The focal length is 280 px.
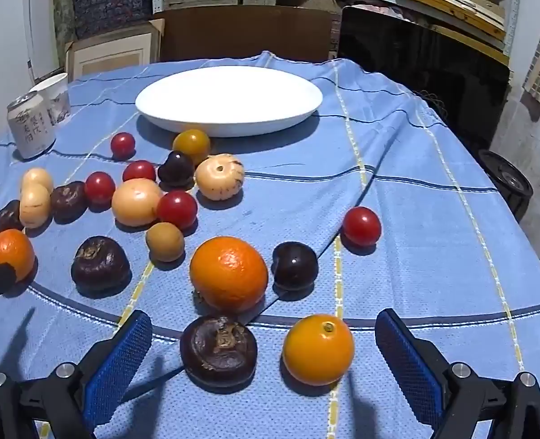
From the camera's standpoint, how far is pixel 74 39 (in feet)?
3.58

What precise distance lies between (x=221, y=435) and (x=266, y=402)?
3.0 cm

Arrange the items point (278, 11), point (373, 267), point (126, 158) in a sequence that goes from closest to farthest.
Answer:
point (373, 267) < point (126, 158) < point (278, 11)

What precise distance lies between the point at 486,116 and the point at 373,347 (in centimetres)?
160.3

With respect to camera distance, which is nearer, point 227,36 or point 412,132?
point 412,132

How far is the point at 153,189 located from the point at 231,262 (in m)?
0.11

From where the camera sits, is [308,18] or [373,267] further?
[308,18]

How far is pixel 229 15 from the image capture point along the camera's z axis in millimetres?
1053

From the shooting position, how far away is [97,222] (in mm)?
207

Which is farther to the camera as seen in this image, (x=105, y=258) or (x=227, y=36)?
(x=227, y=36)

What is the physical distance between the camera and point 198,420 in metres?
0.11

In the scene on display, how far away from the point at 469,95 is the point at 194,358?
1587 mm

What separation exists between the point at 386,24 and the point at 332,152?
3.659 feet

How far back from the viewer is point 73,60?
42.74 inches

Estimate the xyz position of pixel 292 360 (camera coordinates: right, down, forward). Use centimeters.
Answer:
(1.1, 6.7, 12.0)

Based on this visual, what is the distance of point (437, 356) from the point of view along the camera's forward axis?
68 mm

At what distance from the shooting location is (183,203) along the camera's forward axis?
0.637 ft

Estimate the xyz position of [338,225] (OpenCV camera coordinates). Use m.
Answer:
(0.054, 0.004, 0.212)

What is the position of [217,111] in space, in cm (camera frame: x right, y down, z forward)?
(-7.1, -14.8, 35.6)

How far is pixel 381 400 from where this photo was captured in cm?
12.2

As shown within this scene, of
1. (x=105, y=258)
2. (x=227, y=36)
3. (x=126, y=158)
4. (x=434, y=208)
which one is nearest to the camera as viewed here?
(x=105, y=258)

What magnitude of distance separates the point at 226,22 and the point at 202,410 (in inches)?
56.28

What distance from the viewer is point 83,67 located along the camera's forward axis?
111.4 cm
